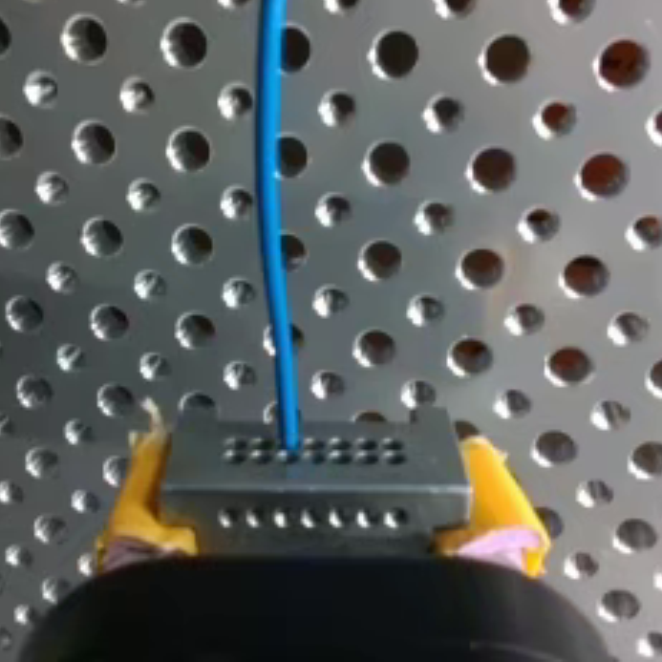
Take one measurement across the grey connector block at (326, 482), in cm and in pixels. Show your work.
Real size ≈ 4.0 cm
Edge pixels: (164, 486), (467, 479)
Size in pixels = sqrt((467 - 164)^2 + (486 - 479)^2) = 303 px
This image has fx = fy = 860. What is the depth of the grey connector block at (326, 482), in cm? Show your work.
Distance = focal length * real size / size in pixels = 860 * 4.0 / 303 = 11.4 cm
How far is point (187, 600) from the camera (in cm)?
7.8
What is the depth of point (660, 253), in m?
0.167
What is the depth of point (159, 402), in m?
0.201
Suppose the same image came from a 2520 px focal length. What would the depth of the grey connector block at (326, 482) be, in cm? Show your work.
Distance = focal length * real size / size in pixels = 2520 * 4.0 / 303 = 33.3 cm
